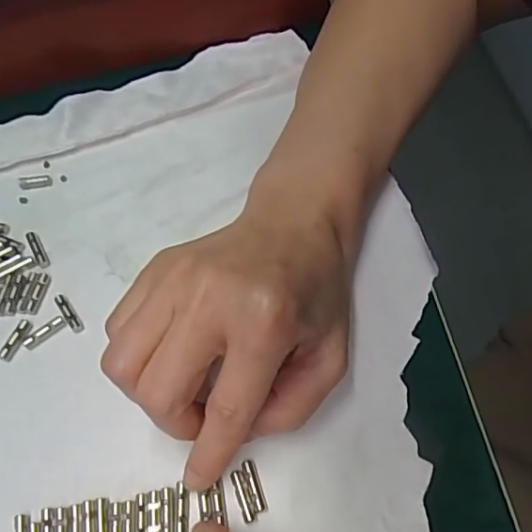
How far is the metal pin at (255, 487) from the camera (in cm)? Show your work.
Edges: (250, 459), (260, 513)
True size ≈ 2.2 cm
Size in the image = sqrt((260 - 250)^2 + (513 - 459)^2) = 55 px
Focal length ≈ 540 px
Distance from the camera = focal length * true size / size in the image = 540 * 2.2 / 55 = 21.6 cm
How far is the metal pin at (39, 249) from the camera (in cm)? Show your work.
Edges: (29, 231), (45, 267)
True size ≈ 1.9 cm
Size in the image = sqrt((45 - 29)^2 + (267 - 231)^2) = 39 px
Distance from the camera = focal length * true size / size in the image = 540 * 1.9 / 39 = 26.3 cm
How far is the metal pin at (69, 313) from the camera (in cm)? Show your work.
Edges: (57, 294), (80, 332)
True size ≈ 2.0 cm
Size in the image = sqrt((80 - 57)^2 + (332 - 294)^2) = 44 px
Distance from the camera = focal length * true size / size in the image = 540 * 2.0 / 44 = 24.5 cm
